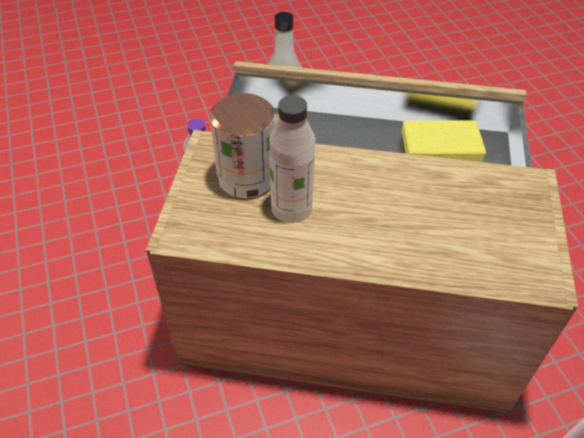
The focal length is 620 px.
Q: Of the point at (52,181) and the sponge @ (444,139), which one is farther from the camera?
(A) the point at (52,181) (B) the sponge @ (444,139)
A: (A)
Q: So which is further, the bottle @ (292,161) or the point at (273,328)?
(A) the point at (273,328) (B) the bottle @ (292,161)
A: (A)
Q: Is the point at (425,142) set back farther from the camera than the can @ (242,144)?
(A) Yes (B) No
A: (A)
